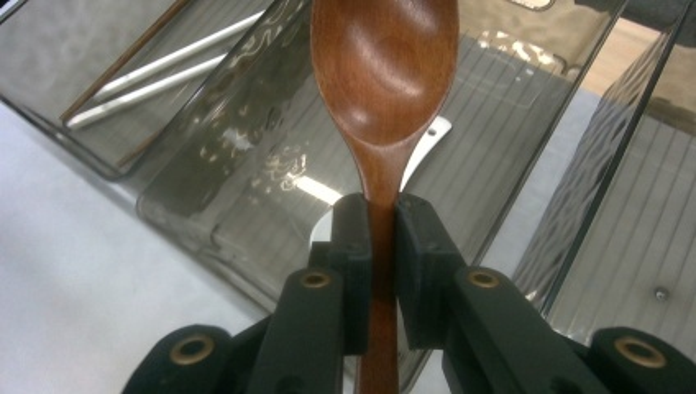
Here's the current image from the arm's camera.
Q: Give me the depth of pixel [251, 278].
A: About 0.235 meters.
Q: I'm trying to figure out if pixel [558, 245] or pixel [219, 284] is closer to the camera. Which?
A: Pixel [558, 245].
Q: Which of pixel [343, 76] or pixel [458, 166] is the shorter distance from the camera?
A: Pixel [343, 76].
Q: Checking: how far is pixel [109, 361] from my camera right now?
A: About 0.227 meters.
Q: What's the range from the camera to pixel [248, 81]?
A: About 0.212 meters.
